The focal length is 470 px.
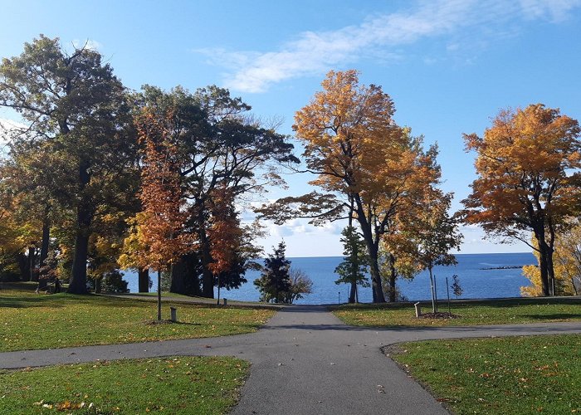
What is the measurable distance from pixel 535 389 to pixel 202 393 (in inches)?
202

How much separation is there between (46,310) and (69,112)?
1198cm

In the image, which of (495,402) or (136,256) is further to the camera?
(136,256)

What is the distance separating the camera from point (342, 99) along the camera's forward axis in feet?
88.2

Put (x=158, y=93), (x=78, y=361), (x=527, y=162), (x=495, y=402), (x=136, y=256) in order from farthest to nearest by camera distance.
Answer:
(x=158, y=93) → (x=527, y=162) → (x=136, y=256) → (x=78, y=361) → (x=495, y=402)

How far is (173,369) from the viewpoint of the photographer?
9008 mm

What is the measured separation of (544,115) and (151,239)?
84.2 feet

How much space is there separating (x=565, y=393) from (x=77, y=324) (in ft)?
48.4

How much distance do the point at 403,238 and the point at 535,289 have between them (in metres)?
30.4

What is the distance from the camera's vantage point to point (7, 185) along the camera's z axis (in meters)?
26.0

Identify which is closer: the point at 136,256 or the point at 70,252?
the point at 136,256

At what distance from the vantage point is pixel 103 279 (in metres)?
50.6

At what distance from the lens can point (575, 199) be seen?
93.3ft

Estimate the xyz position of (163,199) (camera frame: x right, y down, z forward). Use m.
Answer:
(-4.67, -0.29, 17.45)

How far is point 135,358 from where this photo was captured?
10438 millimetres

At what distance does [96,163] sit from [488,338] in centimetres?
2371

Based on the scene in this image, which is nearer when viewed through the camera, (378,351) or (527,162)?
(378,351)

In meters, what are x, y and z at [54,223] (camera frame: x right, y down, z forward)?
(-15.29, 1.05, 30.66)

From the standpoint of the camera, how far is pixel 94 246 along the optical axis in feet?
134

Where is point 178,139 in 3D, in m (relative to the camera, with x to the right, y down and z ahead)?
(-7.53, -4.62, 31.94)

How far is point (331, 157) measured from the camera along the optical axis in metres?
27.8

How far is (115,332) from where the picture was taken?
1469cm

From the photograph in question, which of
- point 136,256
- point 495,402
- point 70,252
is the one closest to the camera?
point 495,402
